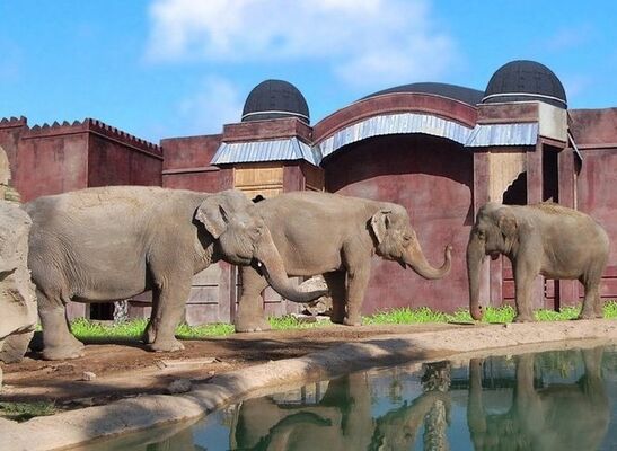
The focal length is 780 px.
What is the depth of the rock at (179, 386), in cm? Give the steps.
Edges: (166, 388), (192, 384)
Actual size: about 18.7 cm
Apparent size = sqrt((192 - 166)^2 + (388 - 384)^2) = 26 px
Depth = focal length * actual size / apparent size = 780 * 18.7 / 26 = 561.0 cm
